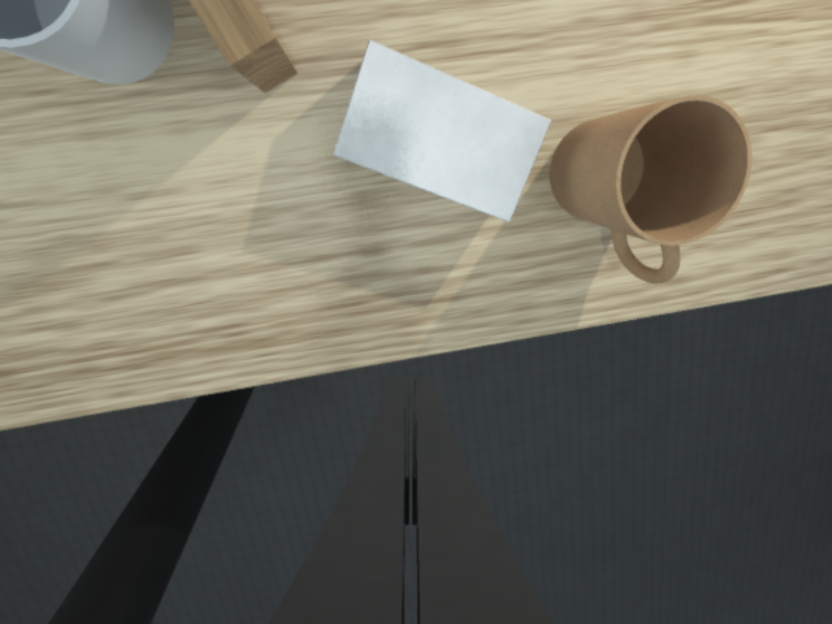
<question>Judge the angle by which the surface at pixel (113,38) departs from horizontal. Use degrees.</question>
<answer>90</answer>
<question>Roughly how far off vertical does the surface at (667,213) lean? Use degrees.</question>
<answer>2</answer>
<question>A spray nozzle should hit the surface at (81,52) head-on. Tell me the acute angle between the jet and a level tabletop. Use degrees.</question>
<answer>0</answer>
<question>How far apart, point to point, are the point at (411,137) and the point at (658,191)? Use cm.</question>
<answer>18.1</answer>
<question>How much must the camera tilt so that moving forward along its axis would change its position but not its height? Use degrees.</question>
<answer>71</answer>
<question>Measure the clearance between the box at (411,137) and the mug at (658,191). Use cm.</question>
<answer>2.6</answer>
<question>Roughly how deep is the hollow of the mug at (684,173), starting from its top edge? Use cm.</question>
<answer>9.4</answer>
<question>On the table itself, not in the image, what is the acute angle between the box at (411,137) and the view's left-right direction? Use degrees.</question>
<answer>20</answer>
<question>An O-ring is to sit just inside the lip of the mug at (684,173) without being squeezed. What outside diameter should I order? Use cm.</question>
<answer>7.4</answer>
